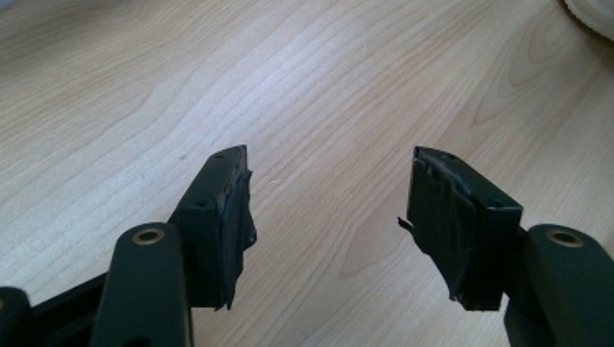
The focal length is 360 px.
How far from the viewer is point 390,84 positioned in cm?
21.3

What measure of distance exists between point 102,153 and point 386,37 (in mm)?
171

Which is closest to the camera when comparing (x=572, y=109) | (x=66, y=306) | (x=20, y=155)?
(x=66, y=306)

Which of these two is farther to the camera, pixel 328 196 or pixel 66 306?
pixel 328 196

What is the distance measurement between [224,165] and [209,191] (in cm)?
1.5

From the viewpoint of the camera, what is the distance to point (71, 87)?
159mm

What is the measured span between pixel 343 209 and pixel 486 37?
0.163 m

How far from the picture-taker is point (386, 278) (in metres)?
0.185

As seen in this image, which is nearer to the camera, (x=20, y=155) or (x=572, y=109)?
(x=20, y=155)

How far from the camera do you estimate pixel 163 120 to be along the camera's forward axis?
0.169 metres

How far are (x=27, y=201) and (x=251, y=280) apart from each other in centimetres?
10.1

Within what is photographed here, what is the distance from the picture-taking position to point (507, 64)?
245mm

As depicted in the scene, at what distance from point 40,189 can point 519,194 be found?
0.255 m

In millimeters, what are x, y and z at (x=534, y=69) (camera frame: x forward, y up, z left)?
(252, 72, -158)

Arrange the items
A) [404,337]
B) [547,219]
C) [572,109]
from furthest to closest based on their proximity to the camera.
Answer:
[572,109] → [547,219] → [404,337]

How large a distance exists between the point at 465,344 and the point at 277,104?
160mm

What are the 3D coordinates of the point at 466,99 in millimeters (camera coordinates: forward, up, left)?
(227, 47, -100)

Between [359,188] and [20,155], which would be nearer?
[20,155]

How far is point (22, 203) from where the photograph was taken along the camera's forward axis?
5.66 inches

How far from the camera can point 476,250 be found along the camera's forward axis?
0.077 meters

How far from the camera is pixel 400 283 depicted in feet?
0.613

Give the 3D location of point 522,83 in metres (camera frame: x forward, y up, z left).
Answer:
(0.245, 0.062, -0.146)

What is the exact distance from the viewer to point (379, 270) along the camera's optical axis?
185mm
